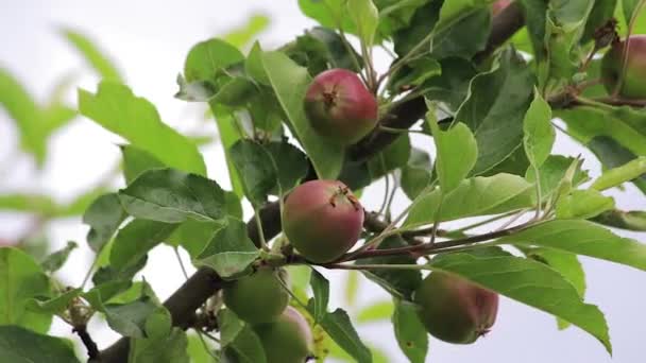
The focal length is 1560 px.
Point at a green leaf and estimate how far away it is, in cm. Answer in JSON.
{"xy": [527, 287], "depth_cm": 65.7}
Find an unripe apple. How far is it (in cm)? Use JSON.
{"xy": [455, 308], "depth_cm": 70.6}
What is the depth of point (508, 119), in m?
0.705
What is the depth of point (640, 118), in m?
0.728
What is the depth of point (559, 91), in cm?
74.7
